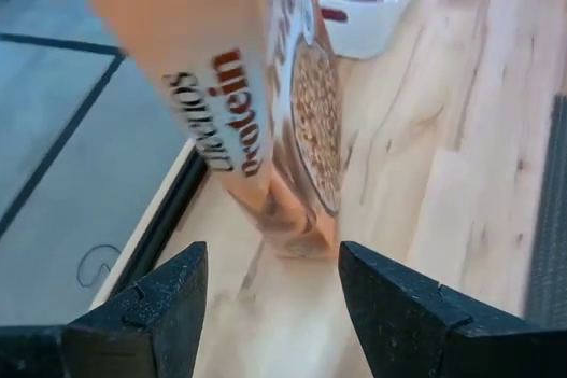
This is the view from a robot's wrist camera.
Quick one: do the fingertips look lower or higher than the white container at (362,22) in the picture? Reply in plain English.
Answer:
The fingertips are lower in the picture.
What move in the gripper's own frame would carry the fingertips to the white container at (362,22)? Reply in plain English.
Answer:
Reaching the white container at (362,22) means the fingers travel 0.120 meters to the right, 0.107 meters up and 0.328 meters forward.
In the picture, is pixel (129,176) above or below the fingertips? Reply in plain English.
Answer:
Pixel (129,176) appears above the fingertips in the picture.
